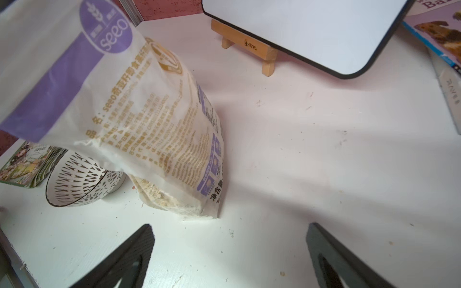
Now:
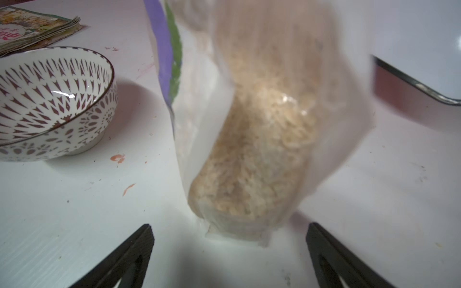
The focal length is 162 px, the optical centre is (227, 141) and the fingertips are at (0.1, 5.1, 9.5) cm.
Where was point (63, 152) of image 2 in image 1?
[106, 193]
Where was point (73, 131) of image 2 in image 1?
[105, 182]
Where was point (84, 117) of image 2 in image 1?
[108, 174]
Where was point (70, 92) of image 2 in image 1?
[95, 161]
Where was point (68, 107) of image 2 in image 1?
[101, 167]
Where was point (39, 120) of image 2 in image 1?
[92, 177]
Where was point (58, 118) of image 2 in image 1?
[101, 173]
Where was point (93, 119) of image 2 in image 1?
[113, 173]
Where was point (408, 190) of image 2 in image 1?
[327, 155]
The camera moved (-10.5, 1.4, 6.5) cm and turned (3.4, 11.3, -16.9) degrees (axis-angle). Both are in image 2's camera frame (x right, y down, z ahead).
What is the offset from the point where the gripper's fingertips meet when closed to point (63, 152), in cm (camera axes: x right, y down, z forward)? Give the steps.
In image 1: (106, 193)
Lens distortion: small, but non-square pixels can throw off triangulation
Depth ≈ 13.2 cm
Right of the camera = (x − centre x) × depth / focal length = (63 − 227) × 13.2 / 162 = -13.4 cm
Down from the camera = (y − centre y) × depth / focal length = (152 − 141) × 13.2 / 162 = 0.9 cm
Offset = (right, down, depth) − fingertips = (-13.4, 0.9, 13.2) − (0.1, 5.1, 9.5) = (-13.5, -4.2, 3.7) cm
Between the fingers? no
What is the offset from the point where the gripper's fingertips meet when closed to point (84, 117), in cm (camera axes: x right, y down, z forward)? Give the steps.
In image 1: (108, 174)
Lens distortion: small
Corrected for the turn = (108, 174) rotated by (-3.4, -11.3, 16.9) degrees = (41, 142)
Disparity in x = 41 − 84 = -43 px
Pixels from centre = 41 − 227 = -186 px
Depth = (focal length × move right − pixels from centre × move ahead) / disparity = (162 × (-10.5) − (-186) × 6.5) / (-43) = (-1701 − (-1209)) / (-43) = -492 / (-43) = 11.4 cm
Right of the camera = (x − centre x) × depth / focal length = (84 − 227) × 11.4 / 162 = -10.1 cm
Down from the camera = (y − centre y) × depth / focal length = (117 − 141) × 11.4 / 162 = -1.7 cm
Offset = (right, down, depth) − fingertips = (-10.1, -1.7, 11.4) − (0.1, 5.1, 9.5) = (-10.2, -6.8, 1.9) cm
Between the fingers? no
